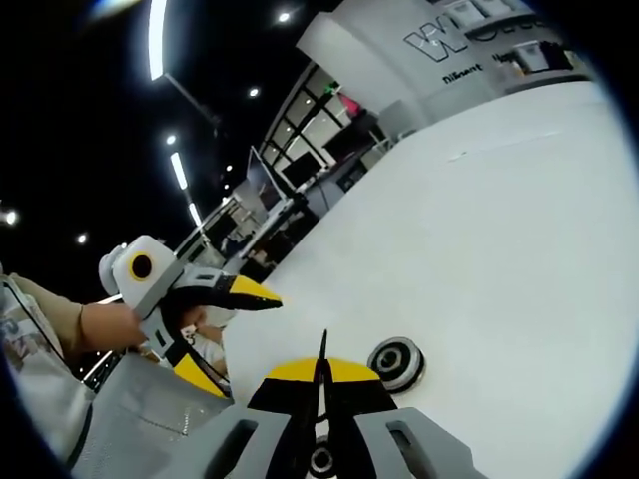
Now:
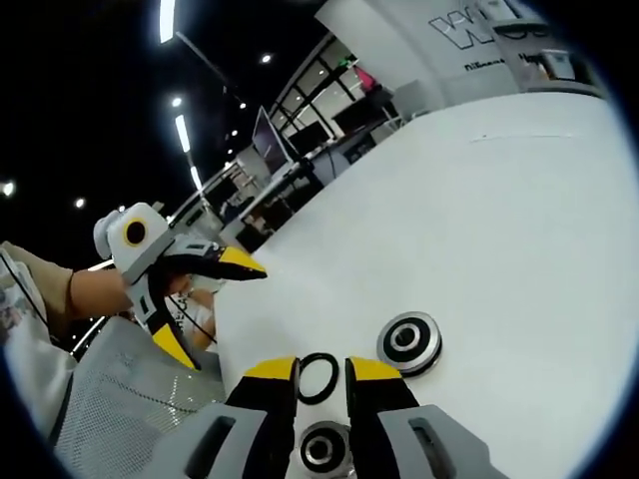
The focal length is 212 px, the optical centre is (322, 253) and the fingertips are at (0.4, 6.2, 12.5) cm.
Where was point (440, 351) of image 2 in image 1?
[423, 368]
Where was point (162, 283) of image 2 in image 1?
[175, 316]
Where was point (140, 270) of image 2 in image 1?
[151, 305]
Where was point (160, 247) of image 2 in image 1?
[169, 280]
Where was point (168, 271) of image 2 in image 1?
[179, 304]
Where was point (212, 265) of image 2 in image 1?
[223, 297]
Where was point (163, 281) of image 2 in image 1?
[176, 314]
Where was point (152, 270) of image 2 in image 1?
[163, 304]
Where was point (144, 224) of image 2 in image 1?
[149, 257]
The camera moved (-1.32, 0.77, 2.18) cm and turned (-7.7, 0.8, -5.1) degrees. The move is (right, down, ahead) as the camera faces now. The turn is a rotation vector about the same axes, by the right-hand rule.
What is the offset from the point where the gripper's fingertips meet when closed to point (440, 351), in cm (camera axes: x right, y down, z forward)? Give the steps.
Same point in image 1: (423, 368)
Lens distortion: too large to triangulate
Estimated depth ≈ 11.4 cm
Right of the camera ≈ 7.9 cm
Down from the camera ≈ 6.5 cm
Offset = (right, down, depth) - fingertips = (7.9, 6.5, 11.4) - (0.4, 6.2, 12.5) = (7.5, 0.3, -1.1) cm
Between the fingers? no
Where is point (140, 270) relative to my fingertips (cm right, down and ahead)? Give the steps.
Same point in image 1: (151, 305)
Lens distortion: too large to triangulate
Estimated depth ≈ 15.3 cm
Right of the camera ≈ -18.1 cm
Down from the camera ≈ 1.7 cm
Offset = (right, down, depth) - fingertips = (-18.1, 1.7, 15.3) - (0.4, 6.2, 12.5) = (-18.5, -4.5, 2.8) cm
Between the fingers? no
